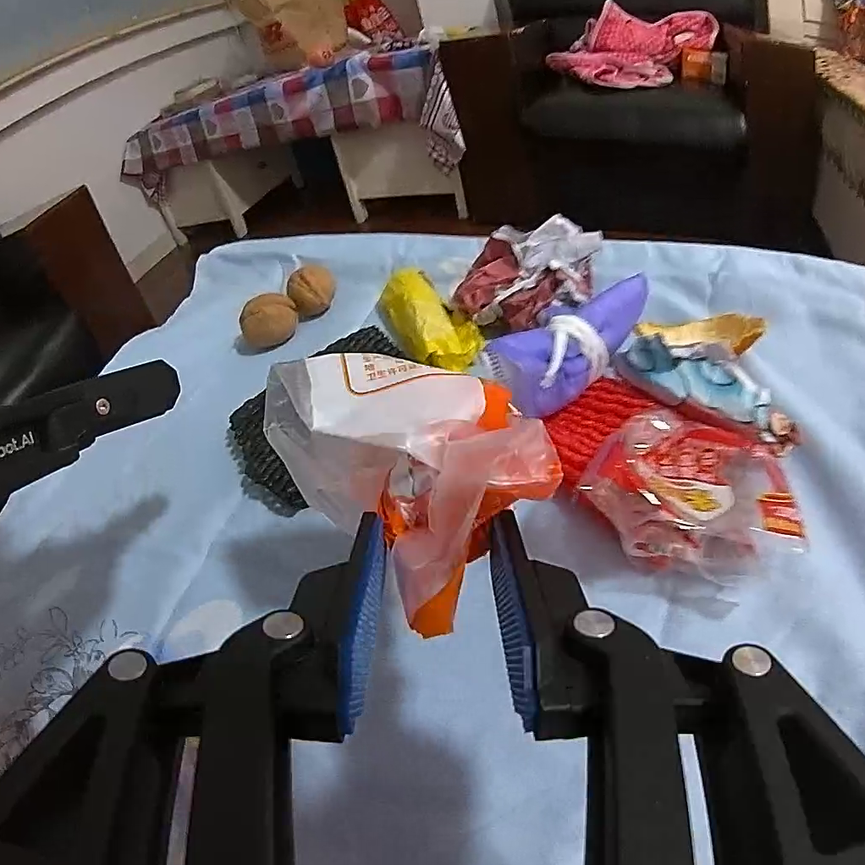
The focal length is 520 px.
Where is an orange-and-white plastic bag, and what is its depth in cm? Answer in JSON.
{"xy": [427, 448], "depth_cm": 11.4}
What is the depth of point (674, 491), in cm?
16.8
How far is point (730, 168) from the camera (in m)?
1.020
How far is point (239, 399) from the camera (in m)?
0.303
